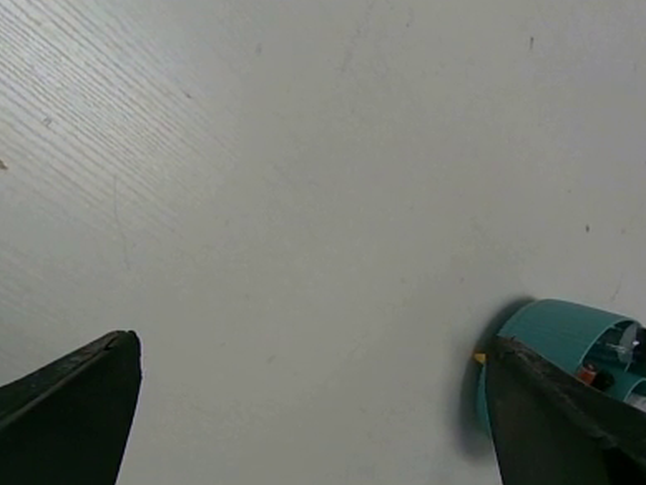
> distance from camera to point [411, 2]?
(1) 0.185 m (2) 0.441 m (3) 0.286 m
(2) 0.441 m
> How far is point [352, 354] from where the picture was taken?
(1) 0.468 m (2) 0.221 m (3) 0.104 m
(1) 0.468 m
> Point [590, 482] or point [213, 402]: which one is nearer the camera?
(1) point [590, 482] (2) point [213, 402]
(1) point [590, 482]
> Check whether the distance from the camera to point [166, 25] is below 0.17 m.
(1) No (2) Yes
(1) No
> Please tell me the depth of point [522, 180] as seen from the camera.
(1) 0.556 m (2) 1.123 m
(1) 0.556 m
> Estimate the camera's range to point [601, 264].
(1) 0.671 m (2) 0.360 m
(1) 0.671 m
